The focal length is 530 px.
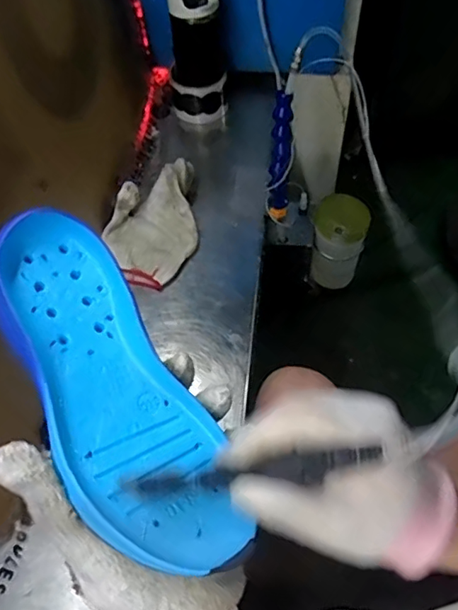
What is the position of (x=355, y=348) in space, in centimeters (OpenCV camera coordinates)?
(31.8, 11.0, 131.8)

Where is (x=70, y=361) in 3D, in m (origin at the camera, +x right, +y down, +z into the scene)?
(-0.094, 0.034, 0.319)

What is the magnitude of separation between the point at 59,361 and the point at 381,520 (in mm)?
199

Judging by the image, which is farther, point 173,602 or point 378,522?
point 173,602

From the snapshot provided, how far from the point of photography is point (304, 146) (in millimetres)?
931

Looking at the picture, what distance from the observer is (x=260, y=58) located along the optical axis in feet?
2.574

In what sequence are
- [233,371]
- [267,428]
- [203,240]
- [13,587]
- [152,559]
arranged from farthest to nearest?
[203,240], [233,371], [13,587], [152,559], [267,428]

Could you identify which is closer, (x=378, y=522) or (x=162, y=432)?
(x=378, y=522)

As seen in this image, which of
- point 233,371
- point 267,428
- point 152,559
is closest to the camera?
point 267,428

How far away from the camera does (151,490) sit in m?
0.301

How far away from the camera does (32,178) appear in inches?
20.32

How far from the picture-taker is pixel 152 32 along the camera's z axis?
2.589 ft

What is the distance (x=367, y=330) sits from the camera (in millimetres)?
1308

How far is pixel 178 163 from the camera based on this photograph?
66.8 cm

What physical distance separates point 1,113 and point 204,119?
1.250ft

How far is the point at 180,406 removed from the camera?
1.061 feet

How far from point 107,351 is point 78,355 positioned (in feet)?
0.057

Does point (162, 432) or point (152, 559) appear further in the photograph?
point (162, 432)

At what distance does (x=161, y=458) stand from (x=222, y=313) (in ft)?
1.040

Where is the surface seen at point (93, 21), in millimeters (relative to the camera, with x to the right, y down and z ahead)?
(-153, -322, 629)

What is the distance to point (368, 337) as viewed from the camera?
130.8 centimetres

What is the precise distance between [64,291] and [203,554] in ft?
0.579

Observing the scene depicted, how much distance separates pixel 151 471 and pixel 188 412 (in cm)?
4.1
